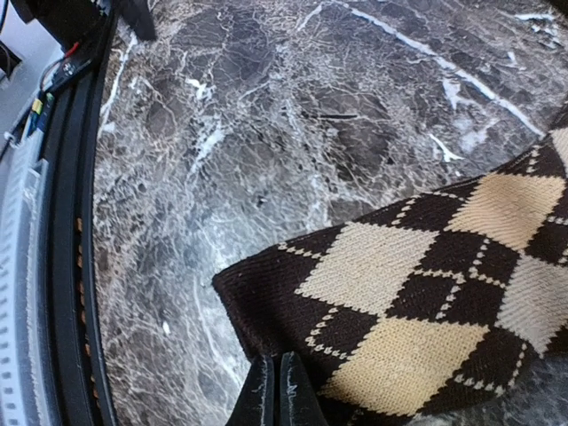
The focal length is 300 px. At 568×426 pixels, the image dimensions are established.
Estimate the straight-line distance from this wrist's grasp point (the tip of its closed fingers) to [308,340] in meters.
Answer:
0.014

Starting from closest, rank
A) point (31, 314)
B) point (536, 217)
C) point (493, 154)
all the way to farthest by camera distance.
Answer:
point (536, 217) < point (493, 154) < point (31, 314)

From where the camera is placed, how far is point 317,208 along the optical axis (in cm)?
11.9

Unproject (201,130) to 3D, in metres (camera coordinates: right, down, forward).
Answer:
(-0.039, -0.044, 0.154)

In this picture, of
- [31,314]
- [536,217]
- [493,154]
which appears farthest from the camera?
[31,314]

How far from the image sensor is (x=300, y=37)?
6.43 inches

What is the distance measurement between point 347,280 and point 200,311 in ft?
0.196

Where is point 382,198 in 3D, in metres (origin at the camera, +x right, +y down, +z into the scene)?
(0.041, -0.006, 0.113)

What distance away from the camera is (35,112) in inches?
9.77

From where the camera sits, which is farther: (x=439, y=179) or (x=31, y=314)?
(x=31, y=314)

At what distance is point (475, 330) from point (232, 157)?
0.123 meters

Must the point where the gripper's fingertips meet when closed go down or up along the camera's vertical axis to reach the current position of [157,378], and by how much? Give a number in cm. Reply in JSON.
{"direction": "down", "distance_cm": 1.8}

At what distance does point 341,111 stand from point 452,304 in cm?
9.5

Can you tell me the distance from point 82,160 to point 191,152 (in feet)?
0.320

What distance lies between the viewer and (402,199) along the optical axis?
0.355 ft

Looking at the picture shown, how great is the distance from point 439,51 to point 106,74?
0.259 metres

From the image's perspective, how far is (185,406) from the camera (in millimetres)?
102

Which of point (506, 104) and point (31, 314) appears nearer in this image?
point (506, 104)

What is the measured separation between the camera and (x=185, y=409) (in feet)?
0.333

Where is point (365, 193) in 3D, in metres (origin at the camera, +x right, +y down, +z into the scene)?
(0.035, -0.008, 0.115)

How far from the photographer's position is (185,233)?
132 mm

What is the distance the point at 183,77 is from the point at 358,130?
0.122 m

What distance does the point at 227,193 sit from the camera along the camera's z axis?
0.133 meters

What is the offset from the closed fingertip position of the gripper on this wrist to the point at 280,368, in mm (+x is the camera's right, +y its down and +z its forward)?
(1, -4, -8)

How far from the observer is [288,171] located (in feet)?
0.423

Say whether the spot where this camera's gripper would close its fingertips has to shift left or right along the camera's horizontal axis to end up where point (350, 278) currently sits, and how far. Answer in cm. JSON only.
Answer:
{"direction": "right", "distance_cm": 2.5}

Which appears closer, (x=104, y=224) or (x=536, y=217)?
(x=536, y=217)
